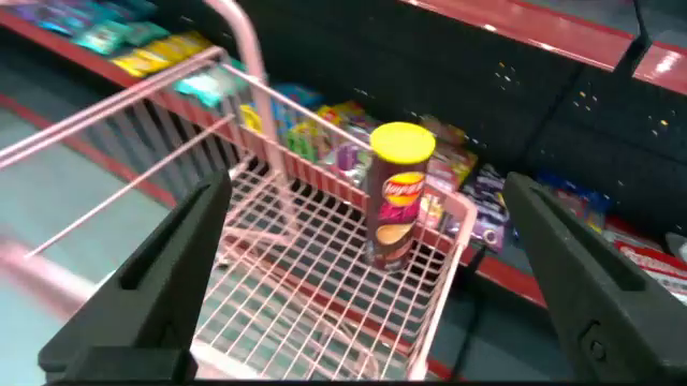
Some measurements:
Prompt: please estimate depth for the chip can located at <397, 193>
In cm, please. Leave out the unit.
Response: 39.9

Prompt: What is the distance between the camera and the spot at pixel <352, 78>, in cm? Leave out the unit.
Response: 90.9

Prompt: Is the spot at pixel <590, 25> nearer than 87 cm to the camera or not?
Response: yes

Prompt: How far off is the spot at pixel <166, 97> from whoever took this picture, in cm? Leave out the unit.
Response: 86.2

Prompt: How long would a straight line from the chip can located at <397, 193> to the spot at pixel <463, 285> be, in cm? Leave out the unit.
Response: 75.4

